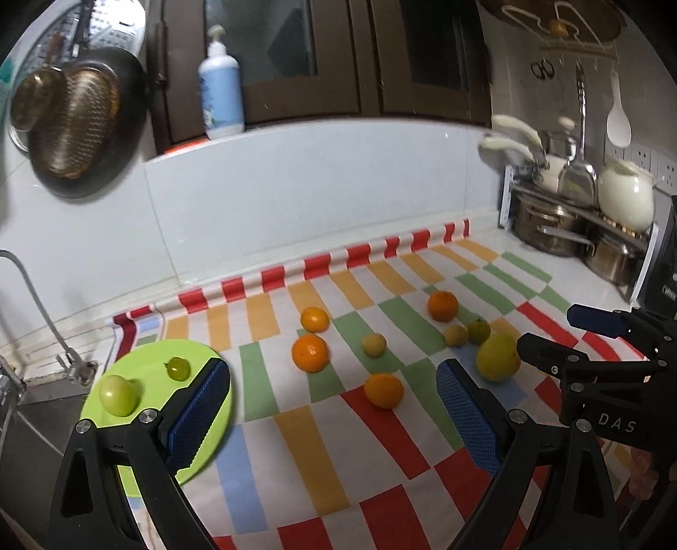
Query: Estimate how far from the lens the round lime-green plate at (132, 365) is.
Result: Measured from the camera, the round lime-green plate at (132, 365) is 0.259 metres away.
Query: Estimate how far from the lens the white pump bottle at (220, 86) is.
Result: Measured from the camera, the white pump bottle at (220, 86) is 0.273 metres away.
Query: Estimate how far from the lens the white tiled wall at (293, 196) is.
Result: Measured from the camera, the white tiled wall at (293, 196) is 0.389 metres away.
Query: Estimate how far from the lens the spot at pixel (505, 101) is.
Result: Measured from the camera, the spot at pixel (505, 101) is 0.468 metres away.
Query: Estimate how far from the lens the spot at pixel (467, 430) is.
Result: Measured from the camera, the spot at pixel (467, 430) is 0.075 metres away.
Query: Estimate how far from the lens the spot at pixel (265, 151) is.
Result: Measured from the camera, the spot at pixel (265, 151) is 0.341 metres away.
